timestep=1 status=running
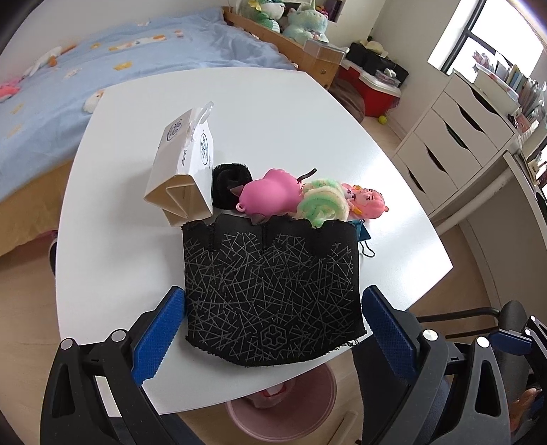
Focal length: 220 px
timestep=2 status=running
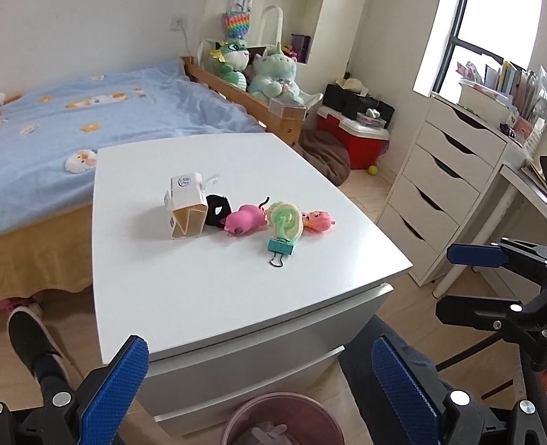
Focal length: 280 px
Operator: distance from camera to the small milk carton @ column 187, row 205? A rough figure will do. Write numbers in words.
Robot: Twenty-five centimetres.
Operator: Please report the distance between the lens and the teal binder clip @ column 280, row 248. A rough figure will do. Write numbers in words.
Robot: Twenty-eight centimetres.
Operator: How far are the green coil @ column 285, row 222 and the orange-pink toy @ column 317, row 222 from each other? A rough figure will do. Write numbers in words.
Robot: Four centimetres.
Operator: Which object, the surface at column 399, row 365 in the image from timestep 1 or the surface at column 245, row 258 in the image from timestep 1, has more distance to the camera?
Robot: The surface at column 245, row 258 in the image from timestep 1.
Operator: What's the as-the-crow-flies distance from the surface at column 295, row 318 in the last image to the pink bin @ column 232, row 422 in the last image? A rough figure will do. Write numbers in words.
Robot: Twenty-five centimetres.
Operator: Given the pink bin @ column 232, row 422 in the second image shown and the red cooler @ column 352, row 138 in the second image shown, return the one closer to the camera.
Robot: The pink bin.
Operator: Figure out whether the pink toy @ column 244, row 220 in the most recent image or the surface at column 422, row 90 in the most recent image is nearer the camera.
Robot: The pink toy @ column 244, row 220 in the most recent image.
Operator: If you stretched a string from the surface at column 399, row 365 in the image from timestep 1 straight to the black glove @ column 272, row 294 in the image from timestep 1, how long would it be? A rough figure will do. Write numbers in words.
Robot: Seven centimetres.
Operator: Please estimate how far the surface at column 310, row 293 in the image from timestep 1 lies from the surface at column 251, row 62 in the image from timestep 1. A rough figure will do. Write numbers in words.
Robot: Forty-eight centimetres.
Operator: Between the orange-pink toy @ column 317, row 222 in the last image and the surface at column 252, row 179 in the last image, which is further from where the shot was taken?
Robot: The surface at column 252, row 179 in the last image.
